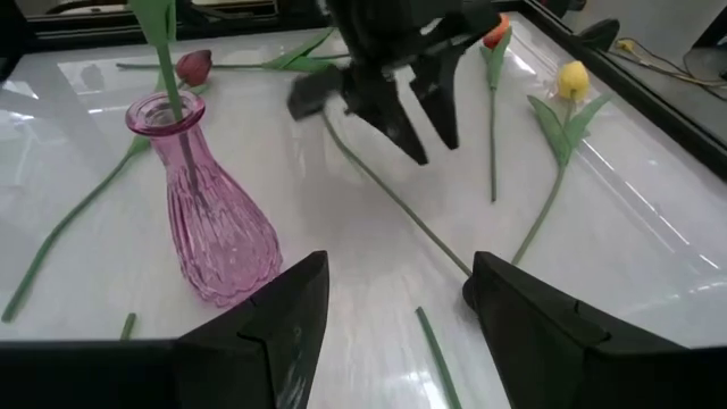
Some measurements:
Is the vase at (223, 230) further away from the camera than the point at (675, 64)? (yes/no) No.
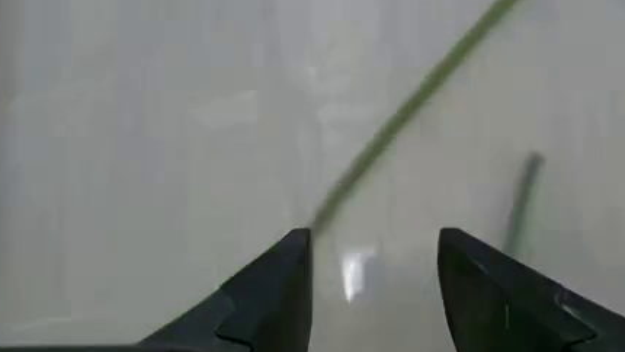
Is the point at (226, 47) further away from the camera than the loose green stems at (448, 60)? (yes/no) Yes.
